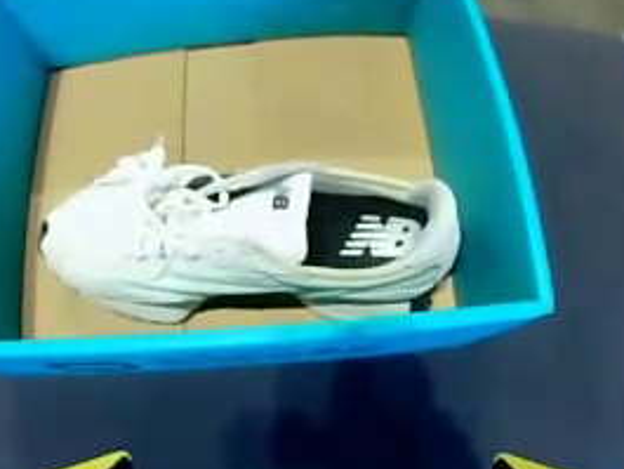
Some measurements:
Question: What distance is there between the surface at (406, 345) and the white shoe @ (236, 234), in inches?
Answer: approximately 5 inches

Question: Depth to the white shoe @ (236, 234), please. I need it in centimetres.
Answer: approximately 28 centimetres

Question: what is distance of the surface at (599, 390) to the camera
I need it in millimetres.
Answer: approximately 355 millimetres

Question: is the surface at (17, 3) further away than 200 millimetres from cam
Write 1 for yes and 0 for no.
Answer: 1

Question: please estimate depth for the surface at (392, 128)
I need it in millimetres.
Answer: approximately 420 millimetres

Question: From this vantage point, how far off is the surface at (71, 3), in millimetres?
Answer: approximately 354 millimetres

